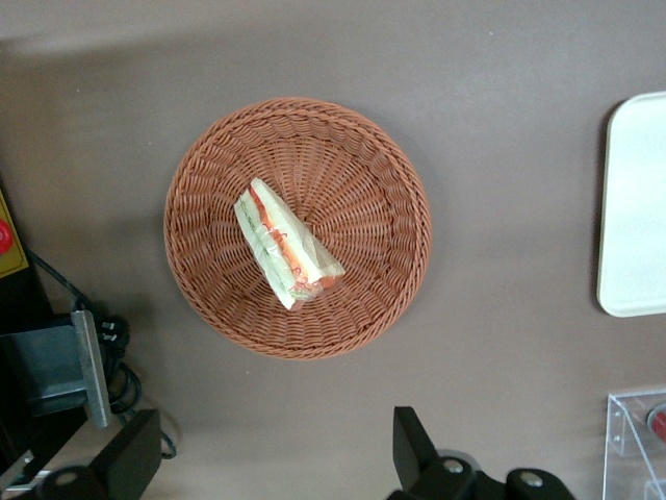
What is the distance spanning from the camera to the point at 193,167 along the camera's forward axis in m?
0.42

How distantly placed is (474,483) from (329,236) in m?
0.39

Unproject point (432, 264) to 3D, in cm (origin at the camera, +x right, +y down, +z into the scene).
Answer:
(12.0, 1.1, 50.3)

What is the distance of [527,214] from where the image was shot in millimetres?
484

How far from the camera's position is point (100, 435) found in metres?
0.58

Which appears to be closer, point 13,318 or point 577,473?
point 13,318

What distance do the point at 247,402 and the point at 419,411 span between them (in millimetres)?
243

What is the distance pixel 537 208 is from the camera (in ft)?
1.58

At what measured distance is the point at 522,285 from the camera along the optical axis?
0.51m

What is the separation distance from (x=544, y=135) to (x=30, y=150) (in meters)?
0.60

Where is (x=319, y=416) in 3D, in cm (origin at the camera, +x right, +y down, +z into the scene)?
(-2.2, 22.7, 56.9)

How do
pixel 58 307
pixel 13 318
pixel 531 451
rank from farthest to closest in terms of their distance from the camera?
pixel 531 451
pixel 58 307
pixel 13 318

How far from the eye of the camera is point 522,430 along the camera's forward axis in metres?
0.57

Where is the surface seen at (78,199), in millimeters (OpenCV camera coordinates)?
(-312, -68, 486)

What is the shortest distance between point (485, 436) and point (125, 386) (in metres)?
0.51

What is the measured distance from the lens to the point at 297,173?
45.7cm

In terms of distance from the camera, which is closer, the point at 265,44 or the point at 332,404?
the point at 265,44

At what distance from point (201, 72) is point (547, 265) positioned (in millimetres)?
470

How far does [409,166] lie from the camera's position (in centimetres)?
41.3

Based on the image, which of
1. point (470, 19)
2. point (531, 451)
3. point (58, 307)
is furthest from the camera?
point (531, 451)

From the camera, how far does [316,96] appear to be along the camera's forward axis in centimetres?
44.9

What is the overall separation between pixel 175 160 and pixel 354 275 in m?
0.25

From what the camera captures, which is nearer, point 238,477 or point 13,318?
point 13,318
